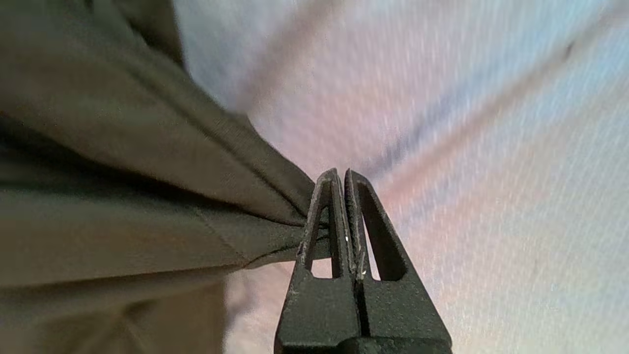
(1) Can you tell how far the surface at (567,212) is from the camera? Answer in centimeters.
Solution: 18.6 centimeters
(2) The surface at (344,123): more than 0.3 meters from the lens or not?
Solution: nope
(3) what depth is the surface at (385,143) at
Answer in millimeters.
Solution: 178 millimeters
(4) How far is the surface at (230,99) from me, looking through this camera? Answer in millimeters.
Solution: 162 millimeters
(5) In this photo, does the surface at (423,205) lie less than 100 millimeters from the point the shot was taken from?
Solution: nope
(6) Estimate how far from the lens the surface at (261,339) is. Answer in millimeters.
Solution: 216 millimeters
